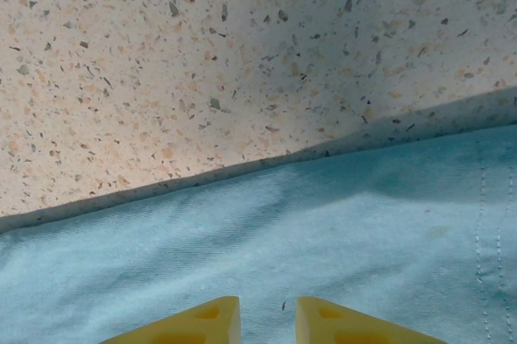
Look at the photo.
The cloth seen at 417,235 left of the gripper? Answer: no
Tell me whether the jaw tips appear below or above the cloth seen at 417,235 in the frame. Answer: below
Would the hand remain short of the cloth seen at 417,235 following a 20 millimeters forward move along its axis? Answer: yes
